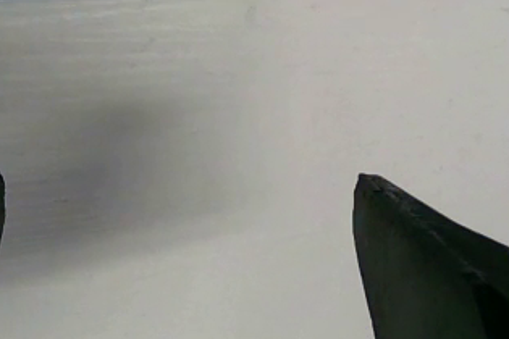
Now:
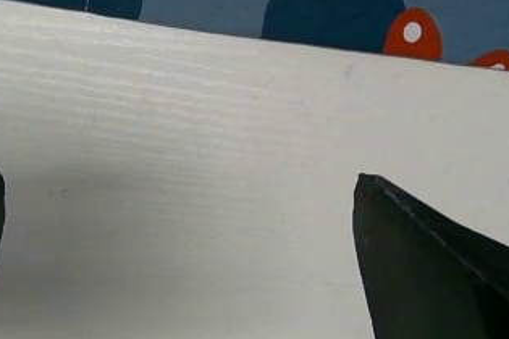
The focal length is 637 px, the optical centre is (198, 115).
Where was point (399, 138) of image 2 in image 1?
[321, 80]
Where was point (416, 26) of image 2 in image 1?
out of view
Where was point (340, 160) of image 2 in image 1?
[250, 119]
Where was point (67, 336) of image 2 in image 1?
out of view
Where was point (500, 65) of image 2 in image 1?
out of view
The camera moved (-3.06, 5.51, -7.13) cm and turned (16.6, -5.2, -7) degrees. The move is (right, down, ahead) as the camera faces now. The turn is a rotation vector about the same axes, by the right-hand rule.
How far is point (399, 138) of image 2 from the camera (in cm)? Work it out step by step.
Match in image 1: (321, 80)
Lens distortion: small
Without the rotation = (321, 80) rotated by (-16.6, 5.2, 7) degrees = (379, 288)
Parallax in y = 288 - 138 = 150 px
Pixels from centre = 288 - 115 = 173 px
Depth = (focal length · move down - pixels from centre · move ahead) / parallax = (637 · 5.51 - 173 · (-7.13)) / 150 = (3509.87 - (-1233.49)) / 150 = 4743.36 / 150 = 31.6 cm
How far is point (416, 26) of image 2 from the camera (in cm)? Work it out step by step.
Match in image 1: out of view, so can't triangulate
Depth ≈ 30.2 cm
